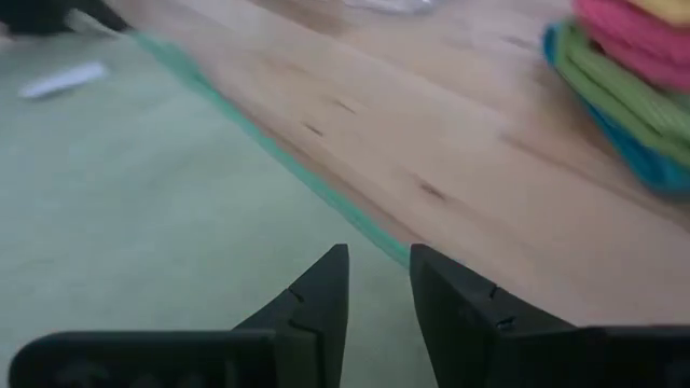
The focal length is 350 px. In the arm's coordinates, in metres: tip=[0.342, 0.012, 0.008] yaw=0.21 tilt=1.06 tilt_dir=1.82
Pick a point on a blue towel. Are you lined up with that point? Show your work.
Blue towel: pixel (662, 174)
Going straight down, the gripper lands at: (377, 298)
Offset right in the image ≈ 0.129 m
Offset up in the image ≈ 0.051 m
Image right, in the arm's axes = (cos(yaw), sin(yaw)) = (cos(0.21), sin(0.21)) = (0.978, 0.208)
Image up, in the arm's axes = (-sin(yaw), cos(yaw)) = (-0.208, 0.978)
Move = offset right × image right + offset up × image up = 0.129 × (0.978, 0.208) + 0.051 × (-0.208, 0.978) = (0.116, 0.077) m
Goal = tip + move = (0.342, 0.012) + (0.116, 0.077) = (0.458, 0.089) m
Length of the move = √(0.116² + 0.077²) = 0.139 m
Lined up (within 0.02 m)? 0.139 ≥ 0.02, so no
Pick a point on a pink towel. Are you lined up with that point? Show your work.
Pink towel: pixel (648, 44)
Going straight down, the gripper lands at: (377, 298)
Offset right in the image ≈ 0.122 m
Offset up in the image ≈ 0.095 m
Image right, in the arm's axes = (cos(yaw), sin(yaw)) = (cos(0.21), sin(0.21)) = (0.978, 0.208)
Image up, in the arm's axes = (-sin(yaw), cos(yaw)) = (-0.208, 0.978)
Move = offset right × image right + offset up × image up = 0.122 × (0.978, 0.208) + 0.095 × (-0.208, 0.978) = (0.100, 0.118) m
Goal = tip + move = (0.342, 0.012) + (0.100, 0.118) = (0.442, 0.130) m
Length of the move = √(0.100² + 0.118²) = 0.155 m
Lined up (within 0.02 m)? 0.155 ≥ 0.02, so no
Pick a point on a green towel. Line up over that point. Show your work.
Green towel: pixel (650, 111)
Going straight down, the gripper lands at: (377, 298)
Offset right in the image ≈ 0.124 m
Offset up in the image ≈ 0.073 m
Image right, in the arm's axes = (cos(yaw), sin(yaw)) = (cos(0.21), sin(0.21)) = (0.978, 0.208)
Image up, in the arm's axes = (-sin(yaw), cos(yaw)) = (-0.208, 0.978)
Move = offset right × image right + offset up × image up = 0.124 × (0.978, 0.208) + 0.073 × (-0.208, 0.978) = (0.106, 0.097) m
Goal = tip + move = (0.342, 0.012) + (0.106, 0.097) = (0.448, 0.109) m
Length of the move = √(0.106² + 0.097²) = 0.144 m
Lined up to begin with (within 0.02 m)? 0.144 ≥ 0.02, so no
